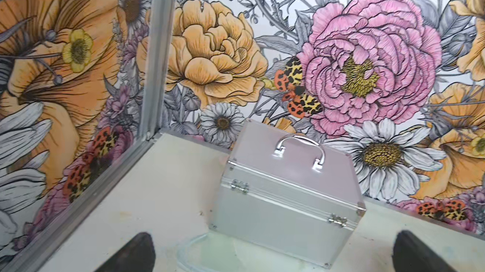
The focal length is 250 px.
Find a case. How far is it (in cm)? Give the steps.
Pixel: (290, 205)
Edge pixels: (224, 171), (360, 217)
Size in the image = √((360 − 224)² + (217 − 171)²) = 144 px
Physical size ≈ 24.8 cm
Depth = focal length × physical size ÷ size in the image = 250 × 24.8 ÷ 144 = 43.1 cm
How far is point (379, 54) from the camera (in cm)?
58.9
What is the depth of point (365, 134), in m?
0.670
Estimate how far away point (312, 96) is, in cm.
64.3
